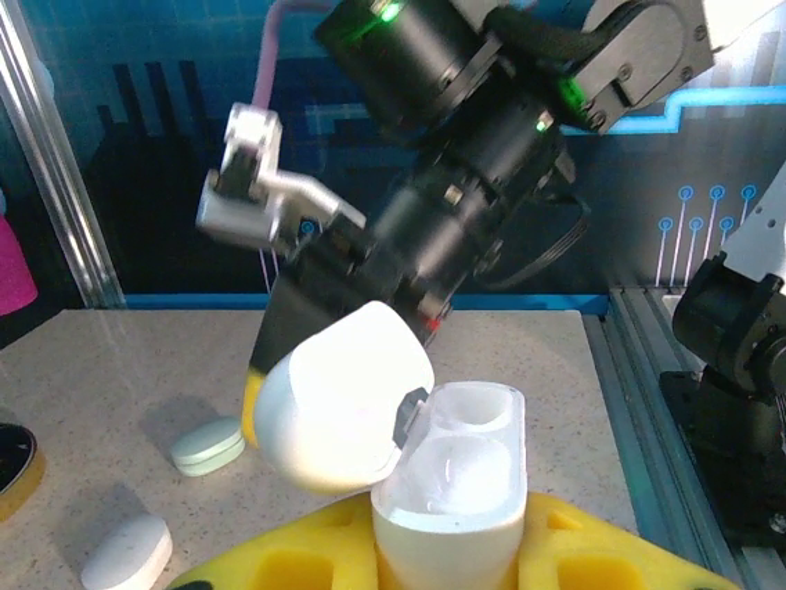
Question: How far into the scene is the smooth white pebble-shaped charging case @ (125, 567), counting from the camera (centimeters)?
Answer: 33.4

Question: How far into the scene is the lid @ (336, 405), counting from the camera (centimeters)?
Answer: 7.0

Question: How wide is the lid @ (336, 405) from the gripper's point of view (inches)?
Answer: 0.8

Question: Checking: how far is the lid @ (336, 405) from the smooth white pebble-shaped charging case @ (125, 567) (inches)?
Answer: 13.8

